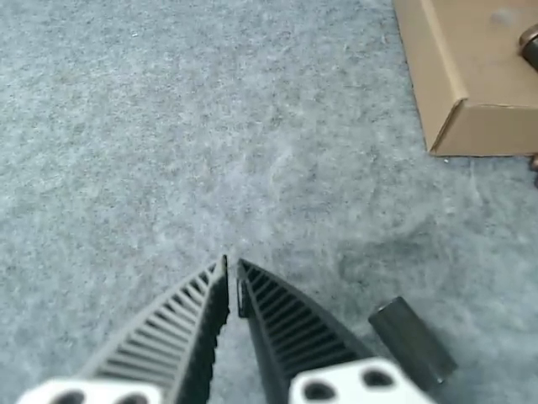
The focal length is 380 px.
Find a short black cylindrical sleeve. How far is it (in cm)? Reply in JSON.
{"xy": [413, 342], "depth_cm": 15.2}
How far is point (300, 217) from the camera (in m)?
0.188
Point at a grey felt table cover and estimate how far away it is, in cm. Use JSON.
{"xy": [168, 126], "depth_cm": 21.8}
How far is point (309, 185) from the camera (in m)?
0.195
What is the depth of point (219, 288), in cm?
11.4
